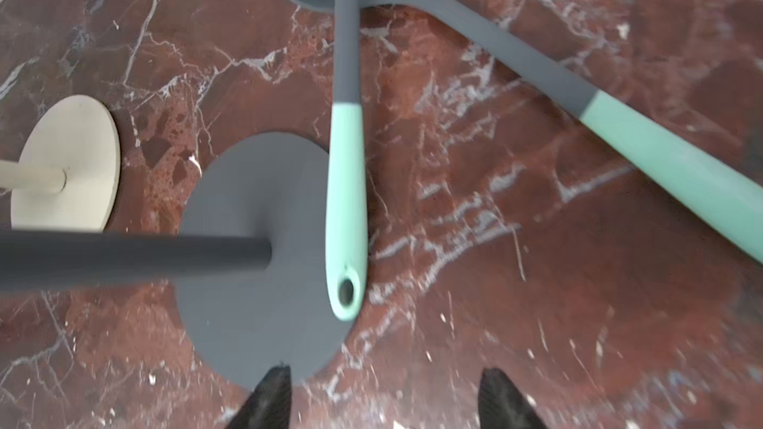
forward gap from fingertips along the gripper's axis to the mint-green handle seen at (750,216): 5.1 centimeters.
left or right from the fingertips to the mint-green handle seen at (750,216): Right.
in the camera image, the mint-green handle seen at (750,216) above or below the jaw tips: Above.
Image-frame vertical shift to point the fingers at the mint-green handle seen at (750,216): Up.
